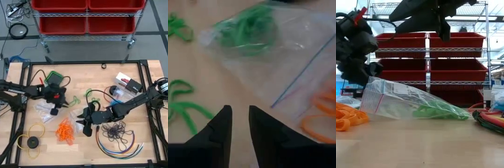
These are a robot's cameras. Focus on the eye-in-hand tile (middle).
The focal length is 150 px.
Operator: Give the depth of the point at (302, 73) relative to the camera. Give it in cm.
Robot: 20.4 cm
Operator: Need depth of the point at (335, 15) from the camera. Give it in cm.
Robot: 27.0 cm
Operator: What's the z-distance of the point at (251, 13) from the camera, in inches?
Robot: 9.6 in
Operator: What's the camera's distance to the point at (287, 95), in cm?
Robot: 18.5 cm
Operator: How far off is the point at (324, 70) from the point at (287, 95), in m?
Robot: 0.065 m
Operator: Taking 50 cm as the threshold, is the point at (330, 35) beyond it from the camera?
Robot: no
